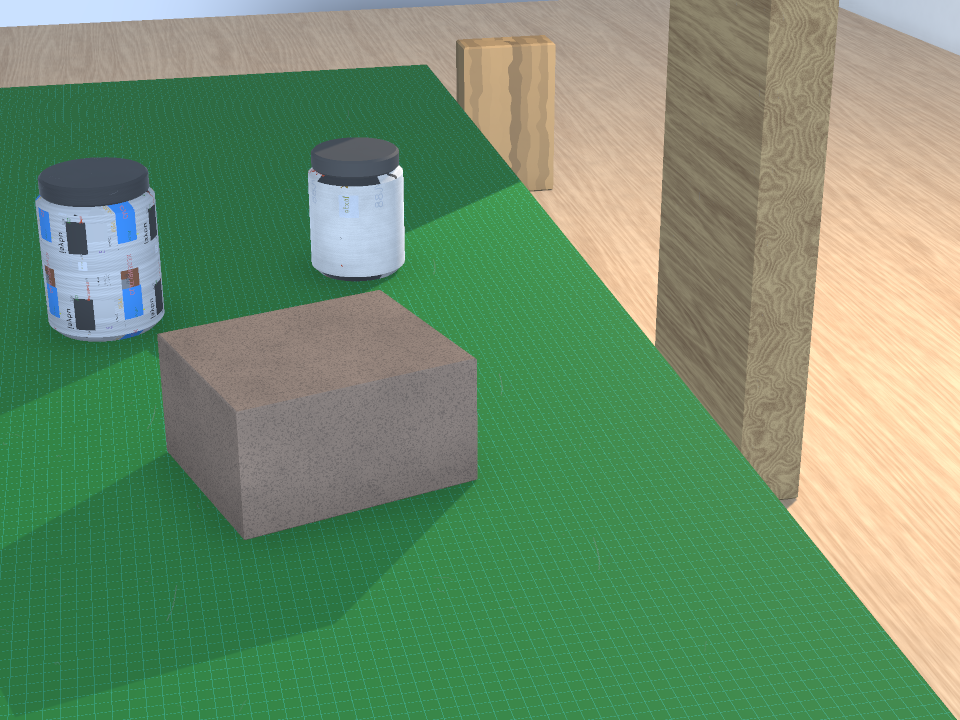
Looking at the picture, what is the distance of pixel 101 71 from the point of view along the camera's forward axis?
192.19 inches

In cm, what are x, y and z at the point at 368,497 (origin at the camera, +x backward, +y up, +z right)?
(-105.8, -8.6, -6.9)

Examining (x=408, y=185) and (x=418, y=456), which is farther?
(x=408, y=185)

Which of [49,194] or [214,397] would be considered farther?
[49,194]

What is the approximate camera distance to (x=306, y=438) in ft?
3.345

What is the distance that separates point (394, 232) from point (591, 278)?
6.69 inches

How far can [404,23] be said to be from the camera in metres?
5.454

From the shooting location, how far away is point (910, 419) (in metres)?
2.758

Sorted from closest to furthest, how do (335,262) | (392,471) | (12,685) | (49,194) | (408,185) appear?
(12,685) < (392,471) < (49,194) < (335,262) < (408,185)

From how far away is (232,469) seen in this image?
1016 mm

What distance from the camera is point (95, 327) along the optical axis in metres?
1.295

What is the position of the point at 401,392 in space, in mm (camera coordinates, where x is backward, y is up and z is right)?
(-1042, -20, -48)

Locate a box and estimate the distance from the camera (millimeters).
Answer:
(318,410), 1017 millimeters

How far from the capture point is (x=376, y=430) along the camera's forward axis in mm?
1043

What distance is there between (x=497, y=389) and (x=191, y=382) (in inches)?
10.09

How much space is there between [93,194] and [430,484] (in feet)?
1.217

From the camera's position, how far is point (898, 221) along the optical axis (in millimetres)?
3661

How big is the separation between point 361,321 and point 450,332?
0.212m
